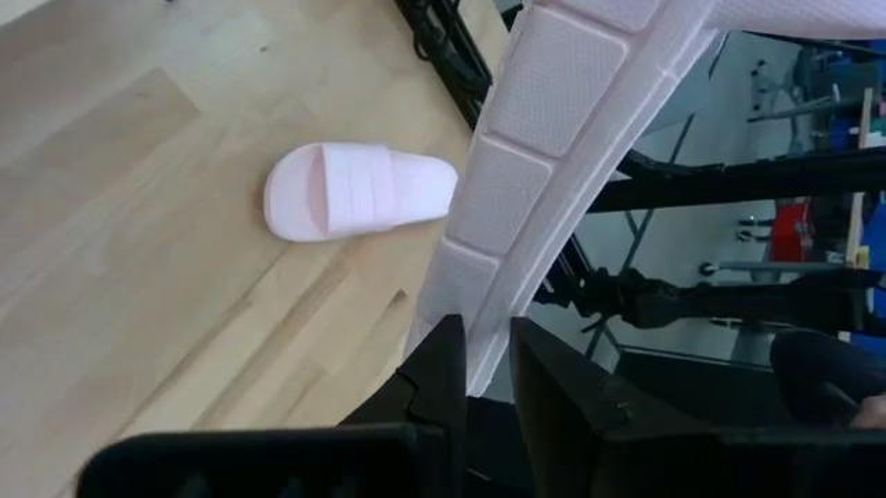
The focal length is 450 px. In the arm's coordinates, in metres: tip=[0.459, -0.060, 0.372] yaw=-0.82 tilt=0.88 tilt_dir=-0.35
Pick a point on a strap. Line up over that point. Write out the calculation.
Strap: at (362, 201)
Spot straight below the gripper: (127, 280)
Offset right in the picture: about 0.187 m
Offset up in the picture: about 0.076 m
Picture right, in the arm's axes = (cos(yaw), sin(yaw)) = (cos(-0.82), sin(-0.82)) = (0.682, -0.731)
Picture up, in the arm's axes = (-sin(yaw), cos(yaw)) = (0.731, 0.682)
Move = offset right * picture right + offset up * picture up = 0.187 * (0.682, -0.731) + 0.076 * (0.731, 0.682) = (0.183, -0.085) m
Target = tip + move = (0.459, -0.060) + (0.183, -0.085) = (0.642, -0.145) m
Distance to move = sqrt(0.183^2 + (-0.085)^2) = 0.202 m
Lined up before the move (within 0.02 m)? 0.202 >= 0.02, so no
